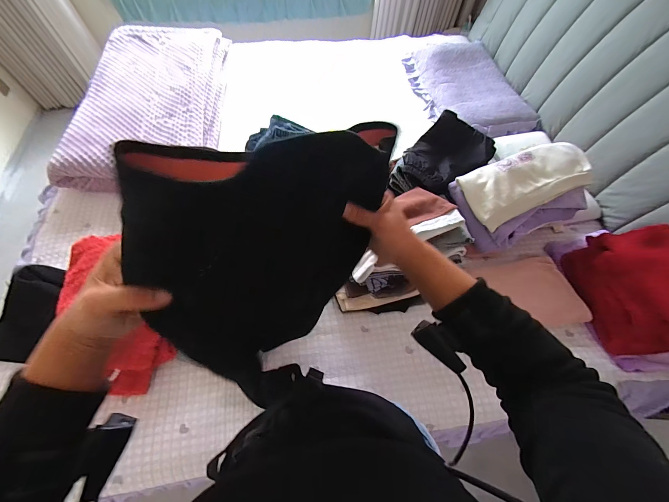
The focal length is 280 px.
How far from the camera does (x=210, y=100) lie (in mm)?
1280

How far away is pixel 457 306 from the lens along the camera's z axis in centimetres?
35.1

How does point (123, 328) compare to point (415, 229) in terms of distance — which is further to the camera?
point (415, 229)

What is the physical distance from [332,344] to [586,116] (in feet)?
4.466

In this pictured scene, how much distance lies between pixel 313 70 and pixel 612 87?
1350 millimetres

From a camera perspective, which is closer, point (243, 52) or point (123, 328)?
point (123, 328)

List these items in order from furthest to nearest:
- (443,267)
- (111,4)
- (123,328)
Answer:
1. (111,4)
2. (443,267)
3. (123,328)

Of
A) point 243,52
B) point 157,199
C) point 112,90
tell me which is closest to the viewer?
point 157,199

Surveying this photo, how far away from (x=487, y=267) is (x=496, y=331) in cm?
79.7

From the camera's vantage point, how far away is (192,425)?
2.488 ft

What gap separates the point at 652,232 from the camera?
2.786ft

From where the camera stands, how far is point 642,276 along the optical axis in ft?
2.713

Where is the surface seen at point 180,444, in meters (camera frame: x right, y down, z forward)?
(-0.402, 0.504, 0.741)

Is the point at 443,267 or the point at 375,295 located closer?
the point at 443,267

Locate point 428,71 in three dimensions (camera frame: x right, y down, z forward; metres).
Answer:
(0.509, -0.975, 1.541)

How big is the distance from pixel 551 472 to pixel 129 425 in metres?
0.408

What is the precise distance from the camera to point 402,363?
85.4 cm

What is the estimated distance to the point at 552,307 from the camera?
0.920 m

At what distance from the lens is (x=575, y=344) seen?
0.903 metres

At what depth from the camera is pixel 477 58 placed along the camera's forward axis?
5.224 feet

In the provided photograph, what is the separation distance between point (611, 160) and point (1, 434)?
166.5 centimetres

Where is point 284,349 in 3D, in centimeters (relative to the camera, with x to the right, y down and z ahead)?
(-14.8, 29.2, 84.1)

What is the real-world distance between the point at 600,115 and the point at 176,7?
2.501 m
